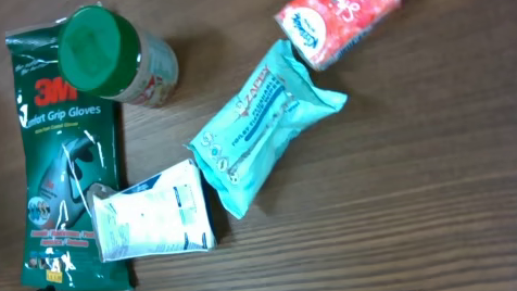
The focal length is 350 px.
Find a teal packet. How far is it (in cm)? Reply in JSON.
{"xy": [239, 144], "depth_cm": 27.4}
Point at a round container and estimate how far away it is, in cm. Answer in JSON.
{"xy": [118, 64], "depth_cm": 26.1}
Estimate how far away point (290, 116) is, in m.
0.250
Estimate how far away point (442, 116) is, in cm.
24.6
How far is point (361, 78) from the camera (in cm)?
26.7
